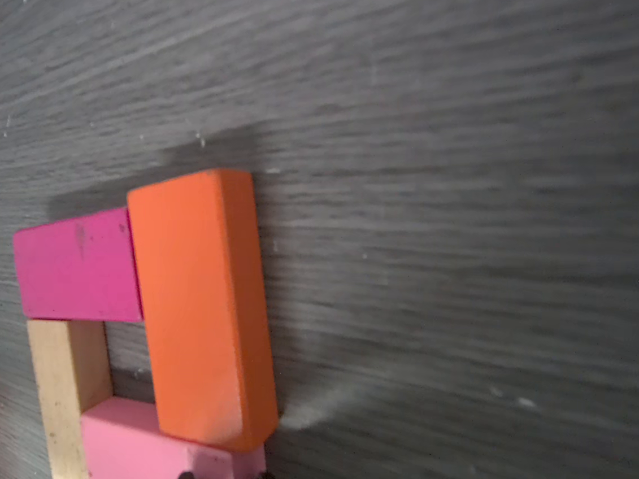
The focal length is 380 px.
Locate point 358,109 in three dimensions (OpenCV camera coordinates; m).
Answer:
(0.007, -0.023, 0.080)

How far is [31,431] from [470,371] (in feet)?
0.584

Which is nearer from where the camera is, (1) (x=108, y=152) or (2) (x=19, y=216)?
(1) (x=108, y=152)

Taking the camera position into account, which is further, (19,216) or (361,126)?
(19,216)

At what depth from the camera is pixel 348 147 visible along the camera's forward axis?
82mm

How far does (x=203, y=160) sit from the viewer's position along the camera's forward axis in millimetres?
95

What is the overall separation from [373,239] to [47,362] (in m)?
0.108

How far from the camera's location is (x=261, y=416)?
85mm

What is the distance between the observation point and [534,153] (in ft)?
0.237

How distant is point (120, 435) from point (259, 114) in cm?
8.9

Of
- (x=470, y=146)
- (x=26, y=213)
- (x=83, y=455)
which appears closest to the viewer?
(x=470, y=146)

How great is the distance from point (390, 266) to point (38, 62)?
12.8 centimetres

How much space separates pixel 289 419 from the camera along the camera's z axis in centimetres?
9.3

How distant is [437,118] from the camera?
0.076 metres

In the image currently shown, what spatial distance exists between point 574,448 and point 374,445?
3.4 centimetres

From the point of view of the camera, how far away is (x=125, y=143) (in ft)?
0.340

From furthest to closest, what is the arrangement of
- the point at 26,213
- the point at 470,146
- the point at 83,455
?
1. the point at 26,213
2. the point at 83,455
3. the point at 470,146

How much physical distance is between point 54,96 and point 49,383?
0.292 ft

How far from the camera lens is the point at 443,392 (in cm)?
8.0

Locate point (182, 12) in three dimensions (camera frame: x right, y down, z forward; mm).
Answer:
(-34, -52, 93)

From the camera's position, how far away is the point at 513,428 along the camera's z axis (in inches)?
3.01

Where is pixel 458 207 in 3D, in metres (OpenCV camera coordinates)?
(0.024, -0.005, 0.076)
